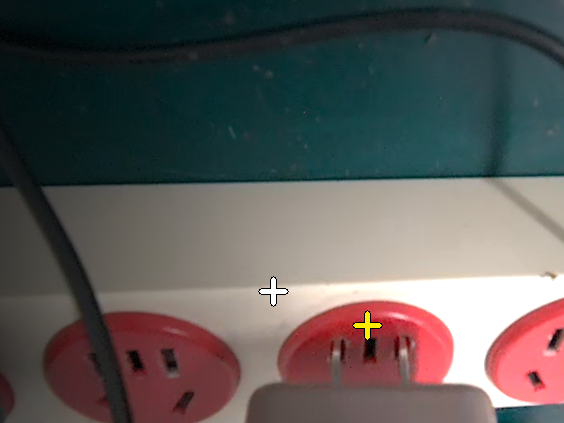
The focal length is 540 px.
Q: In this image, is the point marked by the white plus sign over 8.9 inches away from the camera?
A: No.
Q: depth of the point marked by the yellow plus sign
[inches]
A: 3.9 inches.
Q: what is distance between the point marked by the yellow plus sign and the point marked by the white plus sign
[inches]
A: 0.7 inches.
